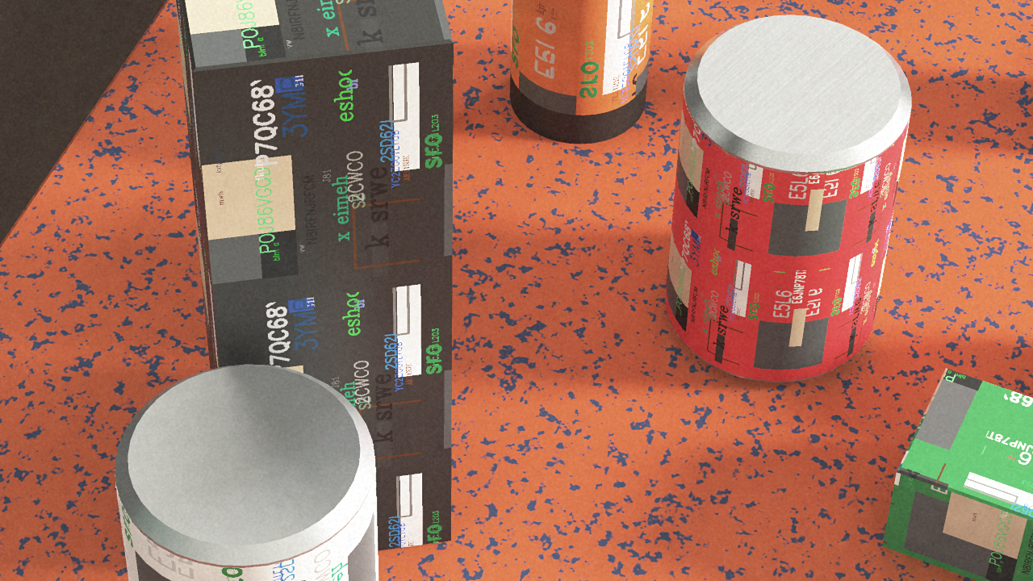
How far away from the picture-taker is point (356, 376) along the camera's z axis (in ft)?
2.73

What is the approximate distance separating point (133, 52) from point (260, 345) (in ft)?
0.91

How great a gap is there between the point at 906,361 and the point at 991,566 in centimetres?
9.9

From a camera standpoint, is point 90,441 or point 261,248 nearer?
point 261,248

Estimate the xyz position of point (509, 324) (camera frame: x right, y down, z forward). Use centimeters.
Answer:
(-0.2, 1.2, 96.7)

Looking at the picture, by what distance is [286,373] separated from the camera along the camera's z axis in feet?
2.64

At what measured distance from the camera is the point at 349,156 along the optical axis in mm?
764

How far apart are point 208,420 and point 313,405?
30 millimetres

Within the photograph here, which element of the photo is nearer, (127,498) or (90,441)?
(127,498)

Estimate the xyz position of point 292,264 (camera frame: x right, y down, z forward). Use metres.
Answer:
(-0.064, -0.008, 0.791)

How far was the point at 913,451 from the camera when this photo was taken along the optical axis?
0.88 m

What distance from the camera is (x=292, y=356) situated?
82.0cm

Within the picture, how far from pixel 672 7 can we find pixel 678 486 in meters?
0.24

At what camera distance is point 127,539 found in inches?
30.98

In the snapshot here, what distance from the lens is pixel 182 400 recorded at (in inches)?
31.34

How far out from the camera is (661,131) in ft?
3.39

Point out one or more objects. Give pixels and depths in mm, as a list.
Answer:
- can (784, 196): 879 mm

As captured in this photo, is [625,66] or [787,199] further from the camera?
[625,66]
